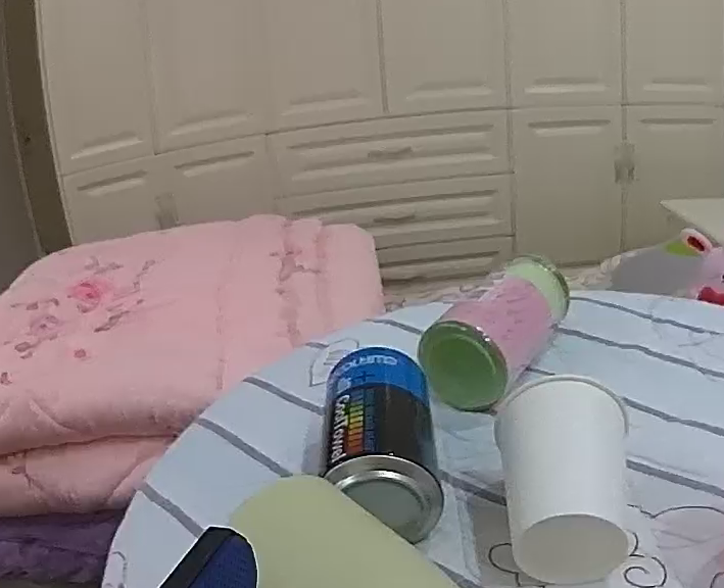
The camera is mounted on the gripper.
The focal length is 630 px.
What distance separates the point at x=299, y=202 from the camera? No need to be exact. Around 2.1 m
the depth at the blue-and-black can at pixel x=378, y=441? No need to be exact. Around 0.3 m
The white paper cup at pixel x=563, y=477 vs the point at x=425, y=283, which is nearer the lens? The white paper cup at pixel x=563, y=477
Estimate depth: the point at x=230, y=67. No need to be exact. Around 1.9 m
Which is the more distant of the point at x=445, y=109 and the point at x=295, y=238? The point at x=445, y=109
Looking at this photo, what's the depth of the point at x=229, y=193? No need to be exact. Around 2.1 m
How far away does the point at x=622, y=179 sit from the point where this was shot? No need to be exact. Around 2.0 m
